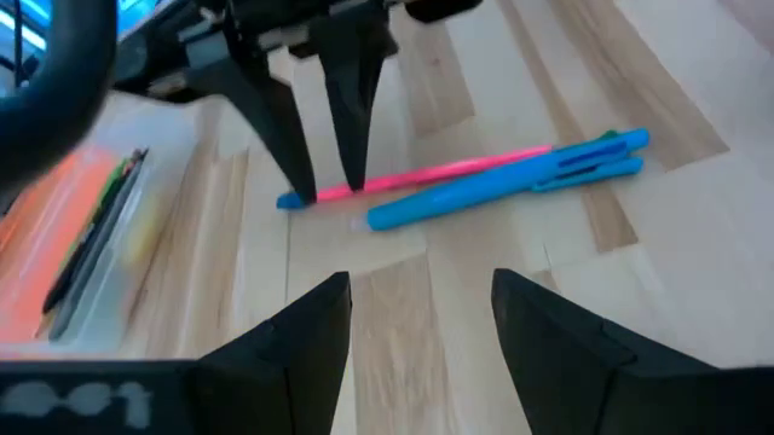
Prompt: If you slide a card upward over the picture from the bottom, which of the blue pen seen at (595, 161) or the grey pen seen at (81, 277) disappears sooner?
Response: the grey pen

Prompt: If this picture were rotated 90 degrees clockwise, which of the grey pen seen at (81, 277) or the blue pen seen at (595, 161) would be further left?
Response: the grey pen

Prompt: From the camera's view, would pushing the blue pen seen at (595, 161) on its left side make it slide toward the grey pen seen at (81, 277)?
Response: no

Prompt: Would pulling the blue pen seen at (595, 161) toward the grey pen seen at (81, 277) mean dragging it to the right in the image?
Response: no

